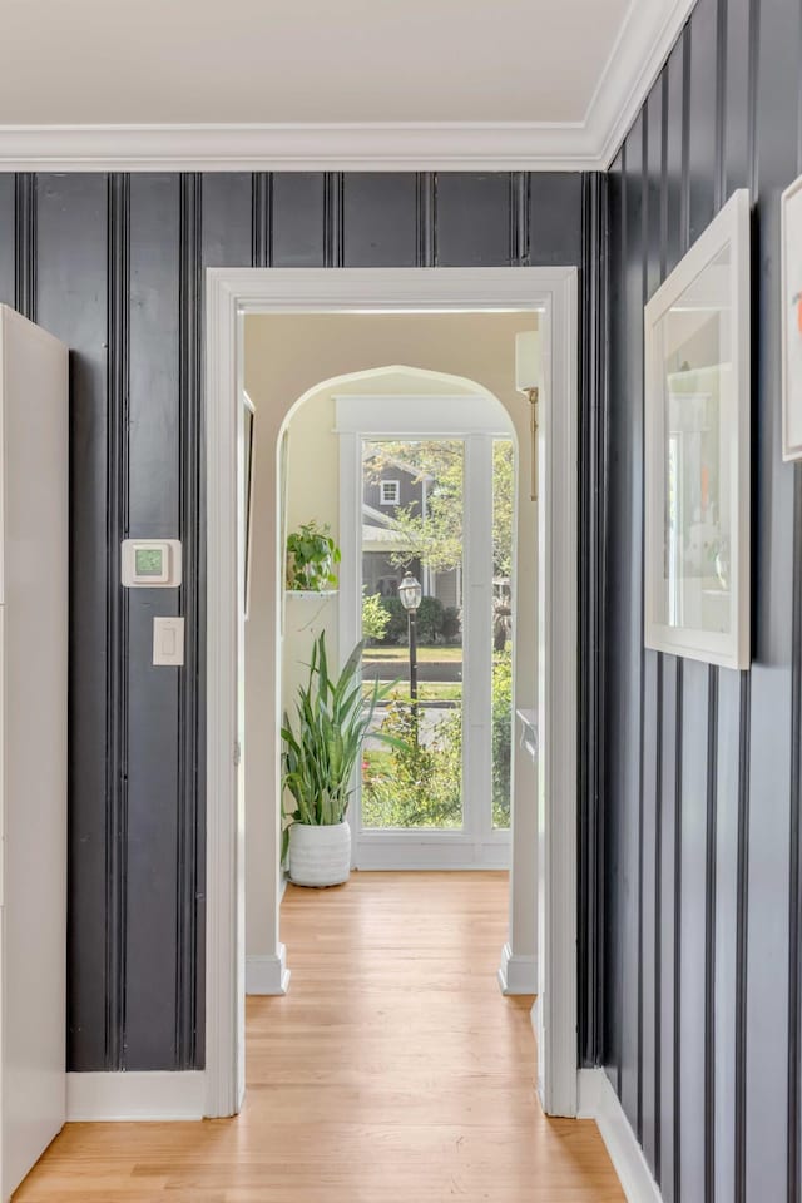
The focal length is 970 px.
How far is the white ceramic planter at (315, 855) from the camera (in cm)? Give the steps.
Endpoints: (319, 825), (319, 888)
Actual size ≈ 30.1 cm
Size in pixels = 888 - 825 = 63 px
Depth = focal length * actual size / size in pixels = 970 * 30.1 / 63 = 463.4 cm
